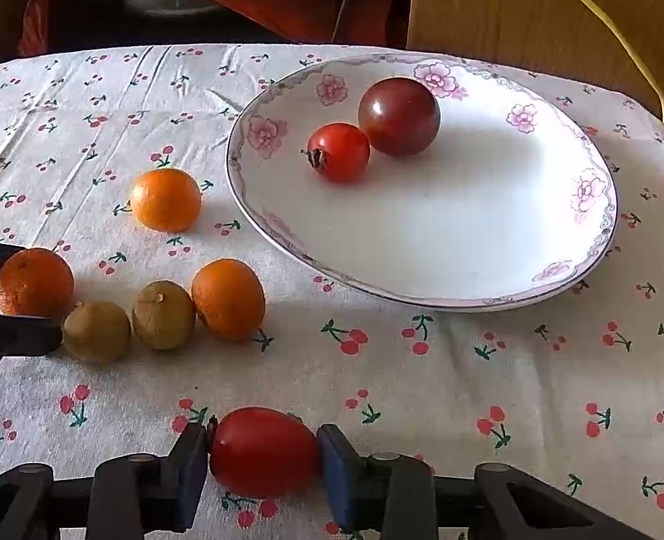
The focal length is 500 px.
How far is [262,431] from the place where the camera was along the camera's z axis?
0.134 meters

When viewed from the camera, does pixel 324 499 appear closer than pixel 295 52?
Yes

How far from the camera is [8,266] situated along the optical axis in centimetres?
17.7

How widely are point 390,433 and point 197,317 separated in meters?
0.090

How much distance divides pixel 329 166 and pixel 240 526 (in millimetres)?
159

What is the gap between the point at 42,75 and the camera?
1.078ft

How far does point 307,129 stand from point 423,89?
65 mm

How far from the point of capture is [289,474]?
132 mm

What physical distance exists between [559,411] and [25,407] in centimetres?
21.1

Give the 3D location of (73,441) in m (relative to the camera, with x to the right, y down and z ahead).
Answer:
(-0.096, 0.063, 0.161)

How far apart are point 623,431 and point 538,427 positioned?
39 millimetres

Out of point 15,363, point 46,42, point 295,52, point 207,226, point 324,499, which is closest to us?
point 324,499

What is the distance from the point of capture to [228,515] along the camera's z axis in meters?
0.150

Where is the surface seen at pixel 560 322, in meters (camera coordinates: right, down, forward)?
(0.100, 0.021, 0.201)

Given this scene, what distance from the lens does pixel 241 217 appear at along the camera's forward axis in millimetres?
240

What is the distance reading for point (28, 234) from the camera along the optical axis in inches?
8.93

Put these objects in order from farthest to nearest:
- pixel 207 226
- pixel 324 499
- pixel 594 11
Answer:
pixel 594 11, pixel 207 226, pixel 324 499

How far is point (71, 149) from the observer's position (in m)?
0.271

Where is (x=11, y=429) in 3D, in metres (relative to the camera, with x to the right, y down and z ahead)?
(-0.125, 0.062, 0.160)

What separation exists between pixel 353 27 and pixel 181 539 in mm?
441

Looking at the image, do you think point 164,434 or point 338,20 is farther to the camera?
point 338,20

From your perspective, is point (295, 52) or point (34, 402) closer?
point (34, 402)

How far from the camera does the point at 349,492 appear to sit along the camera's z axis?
97 millimetres
